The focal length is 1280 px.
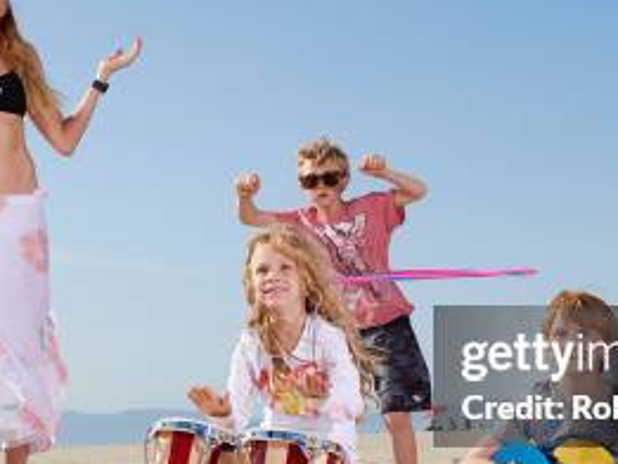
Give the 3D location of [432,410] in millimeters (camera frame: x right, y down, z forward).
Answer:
(567, 825, 5920)

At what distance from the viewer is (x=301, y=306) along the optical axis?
4453 mm

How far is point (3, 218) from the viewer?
557 cm

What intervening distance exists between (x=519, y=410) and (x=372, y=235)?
165 cm

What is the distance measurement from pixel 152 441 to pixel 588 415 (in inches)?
61.3

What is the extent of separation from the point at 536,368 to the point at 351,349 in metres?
0.72

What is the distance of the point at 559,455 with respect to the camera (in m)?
4.45

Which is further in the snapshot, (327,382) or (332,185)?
(332,185)

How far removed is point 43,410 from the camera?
5.62 m

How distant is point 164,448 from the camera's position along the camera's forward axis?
158 inches

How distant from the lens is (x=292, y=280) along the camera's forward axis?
4.41m

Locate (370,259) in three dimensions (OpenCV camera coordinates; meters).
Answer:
(0.29, 0.13, 6.02)

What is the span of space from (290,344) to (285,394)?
0.56 ft

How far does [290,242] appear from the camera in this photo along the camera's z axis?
4.48 m

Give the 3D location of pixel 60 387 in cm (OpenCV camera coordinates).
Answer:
(-112, 70, 576)

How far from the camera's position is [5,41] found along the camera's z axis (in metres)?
5.74

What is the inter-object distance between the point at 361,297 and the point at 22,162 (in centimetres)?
166

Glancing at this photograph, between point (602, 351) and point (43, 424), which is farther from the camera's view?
point (43, 424)

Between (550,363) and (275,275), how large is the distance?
41.6 inches

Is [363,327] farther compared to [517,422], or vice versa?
[363,327]

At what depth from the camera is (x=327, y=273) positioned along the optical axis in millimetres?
4522
